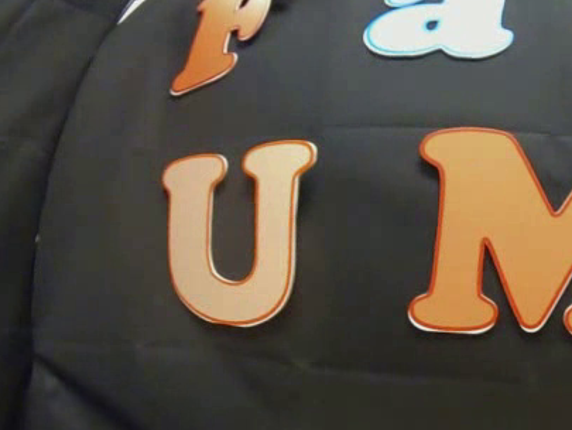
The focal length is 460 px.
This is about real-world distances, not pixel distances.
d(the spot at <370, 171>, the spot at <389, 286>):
18.0 cm
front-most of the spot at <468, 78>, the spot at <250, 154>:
The spot at <468, 78>
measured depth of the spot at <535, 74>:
54.8 cm
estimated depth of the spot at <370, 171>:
61.7 cm
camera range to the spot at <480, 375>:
52.7 cm
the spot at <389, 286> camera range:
59.1 cm
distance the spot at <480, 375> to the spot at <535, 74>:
49.4 cm
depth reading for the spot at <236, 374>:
68.8 cm
